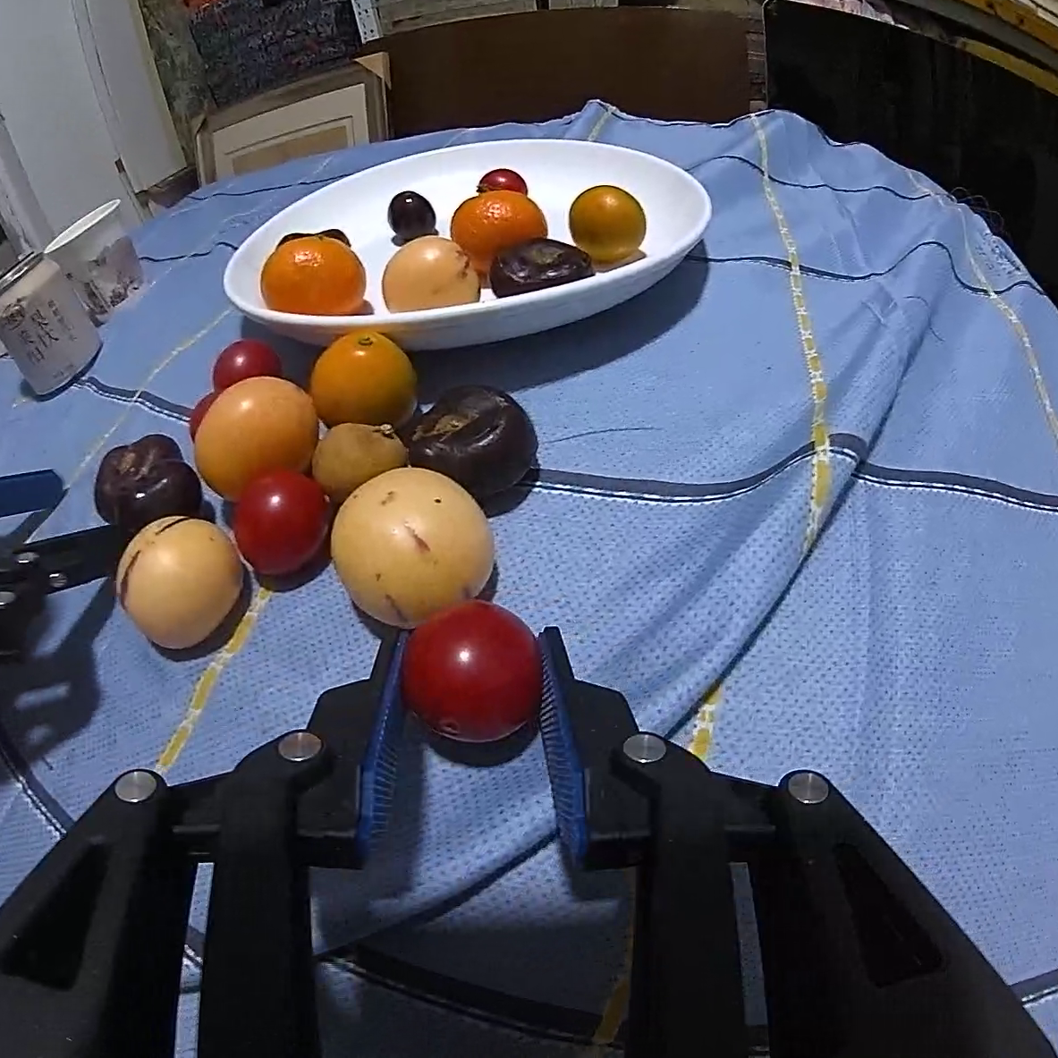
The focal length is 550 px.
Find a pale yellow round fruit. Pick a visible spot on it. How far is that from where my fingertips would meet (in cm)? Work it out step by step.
Where the fingertips would meet: pixel (478, 656), depth ≈ 12.9 cm
Pale yellow round fruit: pixel (413, 546), depth ≈ 12.7 cm
Forward = object depth - fingertip depth = 12.7 - 12.9 = -0.2 cm
Right of the fingertips ≈ -1.5 cm
Down from the fingertips ≈ -2.7 cm
Distance = √(forward² + right² + down²) = √((-0.2)² + (-1.5)² + (-2.7)²) = 3.1 cm
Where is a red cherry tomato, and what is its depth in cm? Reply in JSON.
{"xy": [472, 660], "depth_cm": 10.4}
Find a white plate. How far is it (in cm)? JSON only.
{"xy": [557, 167], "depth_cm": 31.5}
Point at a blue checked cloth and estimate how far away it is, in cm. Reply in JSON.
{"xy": [845, 511], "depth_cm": 14.1}
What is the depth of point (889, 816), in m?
0.086
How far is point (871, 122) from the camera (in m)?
0.672
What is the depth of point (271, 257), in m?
0.214
